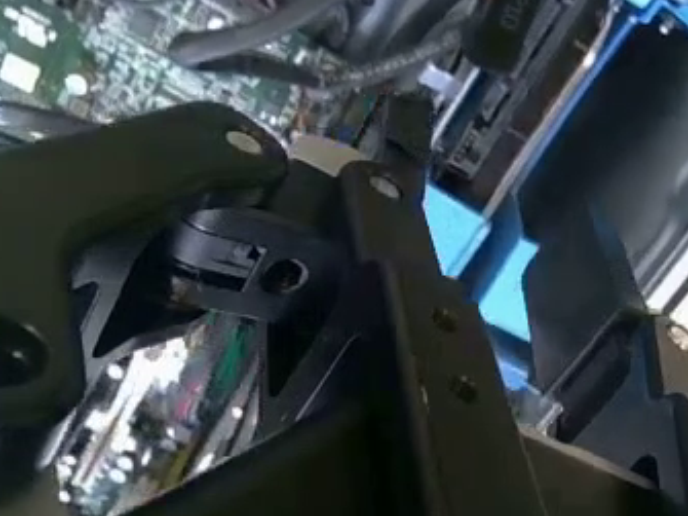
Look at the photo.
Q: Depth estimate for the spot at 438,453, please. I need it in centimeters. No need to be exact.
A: Estimated at 7 cm.
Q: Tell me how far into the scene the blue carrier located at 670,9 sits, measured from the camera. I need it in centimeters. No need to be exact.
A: Around 21 cm.
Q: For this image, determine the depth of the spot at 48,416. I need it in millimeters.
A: About 66 mm.
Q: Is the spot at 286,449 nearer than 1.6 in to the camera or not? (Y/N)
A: N
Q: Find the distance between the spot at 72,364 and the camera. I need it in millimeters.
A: Maybe 69 mm.
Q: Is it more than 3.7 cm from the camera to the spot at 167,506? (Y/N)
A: Y
